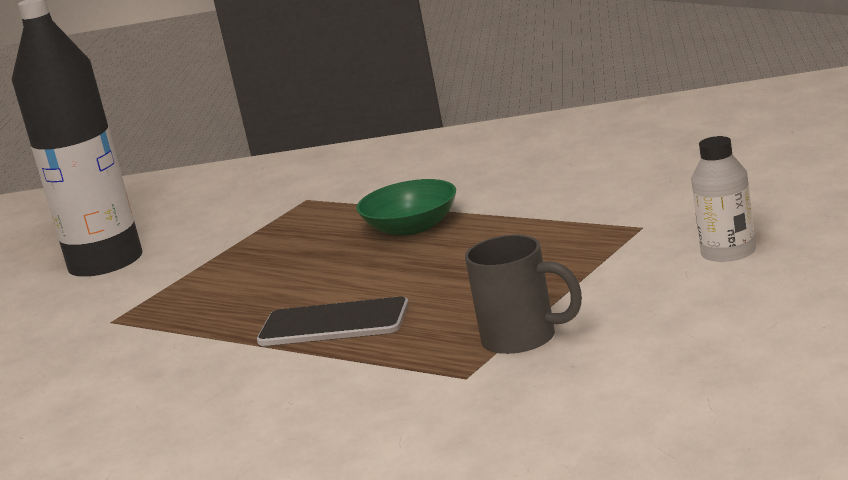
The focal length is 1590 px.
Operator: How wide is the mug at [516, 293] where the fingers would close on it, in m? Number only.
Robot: 0.10
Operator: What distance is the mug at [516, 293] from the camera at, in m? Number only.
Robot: 1.40
